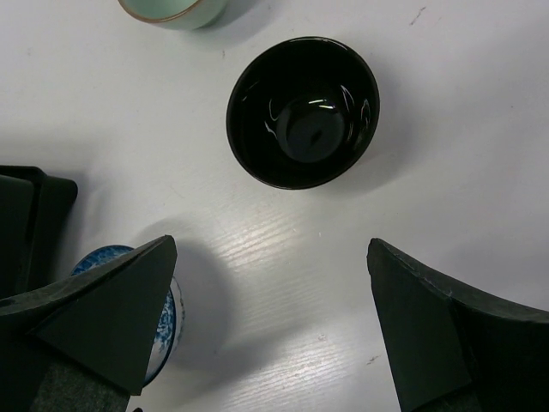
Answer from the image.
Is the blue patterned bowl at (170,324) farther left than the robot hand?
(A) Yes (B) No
A

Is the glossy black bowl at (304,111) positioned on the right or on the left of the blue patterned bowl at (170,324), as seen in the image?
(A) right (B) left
A

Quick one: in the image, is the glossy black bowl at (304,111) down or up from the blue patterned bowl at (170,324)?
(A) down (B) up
B

